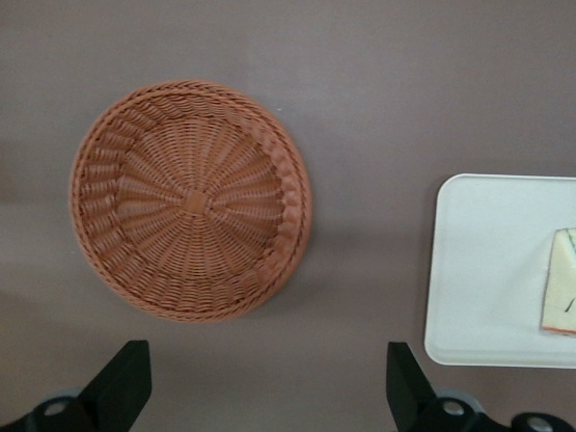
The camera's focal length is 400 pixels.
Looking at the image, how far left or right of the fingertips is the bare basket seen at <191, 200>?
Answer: For the bare basket seen at <191, 200>: 12.8 cm left.
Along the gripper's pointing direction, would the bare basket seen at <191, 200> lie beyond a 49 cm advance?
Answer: nope
